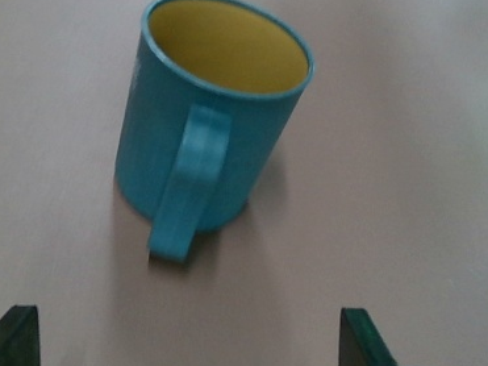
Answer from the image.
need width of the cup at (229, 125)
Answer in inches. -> 2.8in.
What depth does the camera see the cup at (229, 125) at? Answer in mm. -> 210mm.
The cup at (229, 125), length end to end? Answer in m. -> 0.116m.
